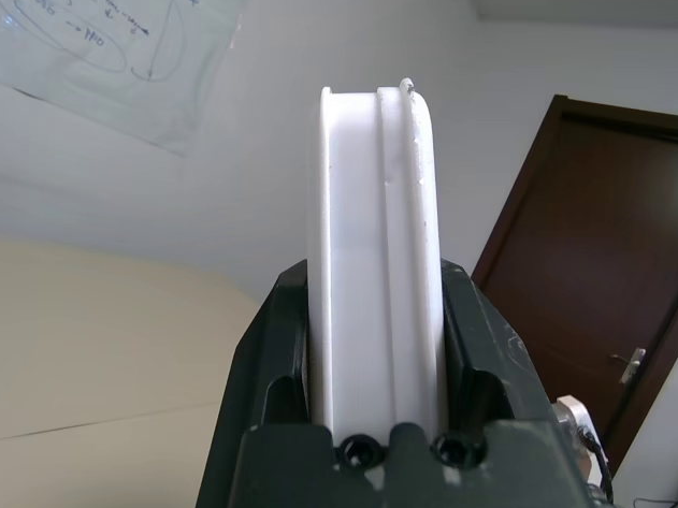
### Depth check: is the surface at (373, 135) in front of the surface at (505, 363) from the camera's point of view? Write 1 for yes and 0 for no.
0

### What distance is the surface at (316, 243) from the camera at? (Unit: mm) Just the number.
87

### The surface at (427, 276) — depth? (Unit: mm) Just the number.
83

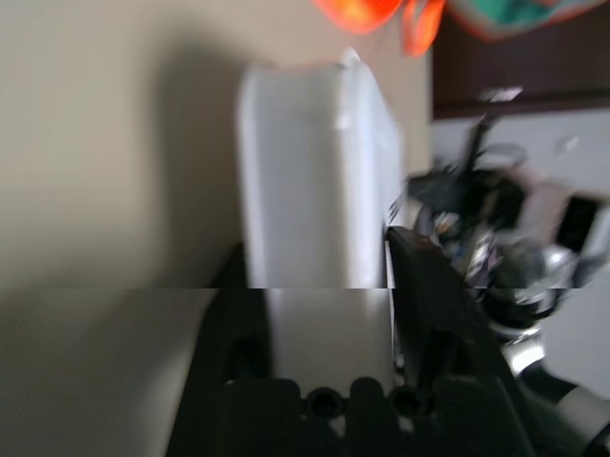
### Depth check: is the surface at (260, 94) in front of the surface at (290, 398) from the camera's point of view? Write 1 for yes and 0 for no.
0

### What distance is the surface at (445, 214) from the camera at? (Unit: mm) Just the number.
298

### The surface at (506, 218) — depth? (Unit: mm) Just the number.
295

